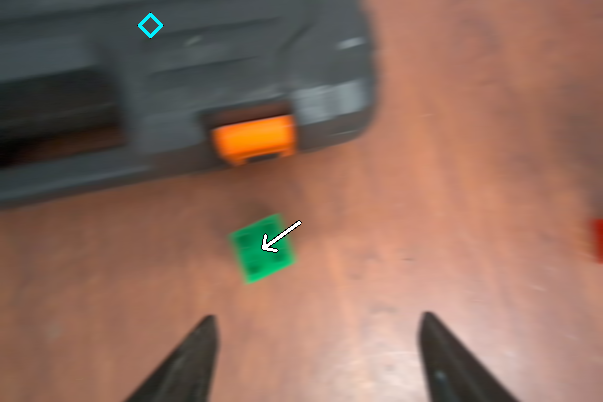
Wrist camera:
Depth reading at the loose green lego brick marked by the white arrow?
6.8 inches
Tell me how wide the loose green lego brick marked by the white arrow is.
1.4 inches
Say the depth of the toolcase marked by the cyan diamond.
5.0 inches
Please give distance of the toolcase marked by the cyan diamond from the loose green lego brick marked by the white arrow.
5.0 inches
